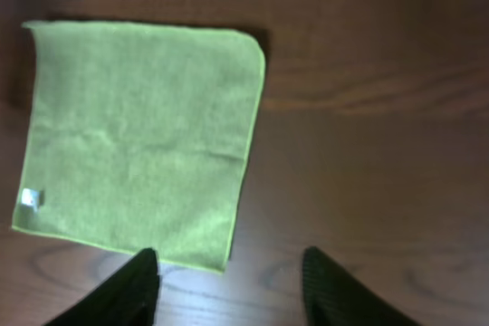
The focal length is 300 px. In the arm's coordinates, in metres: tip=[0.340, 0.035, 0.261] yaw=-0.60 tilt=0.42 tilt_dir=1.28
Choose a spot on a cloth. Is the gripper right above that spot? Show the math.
Cloth: at (148, 89)
Spot straight below the gripper: (256, 183)
Error right in the image ≈ -0.140 m
Error up in the image ≈ 0.119 m
Image right, in the arm's axes = (cos(yaw), sin(yaw)) = (cos(-0.60), sin(-0.60)) = (0.825, -0.565)
Image up, in the arm's axes = (-sin(yaw), cos(yaw)) = (0.565, 0.825)
Move = error right * image right + error up * image up = -0.140 * (0.825, -0.565) + 0.119 * (0.565, 0.825) = (-0.048, 0.177) m
New position = tip + move = (0.340, 0.035) + (-0.048, 0.177) = (0.292, 0.212) m
Length of the move = sqrt((-0.048)^2 + 0.177^2) = 0.183 m
Lined up (within 0.02 m)? 0.183 >= 0.02, so no
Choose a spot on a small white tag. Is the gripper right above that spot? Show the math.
Small white tag: at (31, 195)
Spot straight below the gripper: (256, 183)
Error right in the image ≈ -0.315 m
Error up in the image ≈ -0.023 m
Image right, in the arm's axes = (cos(yaw), sin(yaw)) = (cos(-0.60), sin(-0.60)) = (0.825, -0.565)
Image up, in the arm's axes = (-sin(yaw), cos(yaw)) = (0.565, 0.825)
Move = error right * image right + error up * image up = -0.315 * (0.825, -0.565) + (-0.023) * (0.565, 0.825) = (-0.273, 0.159) m
New position = tip + move = (0.340, 0.035) + (-0.273, 0.159) = (0.067, 0.194) m
Length of the move = sqrt((-0.273)^2 + 0.159^2) = 0.316 m
Lined up (within 0.02 m)? 0.316 >= 0.02, so no
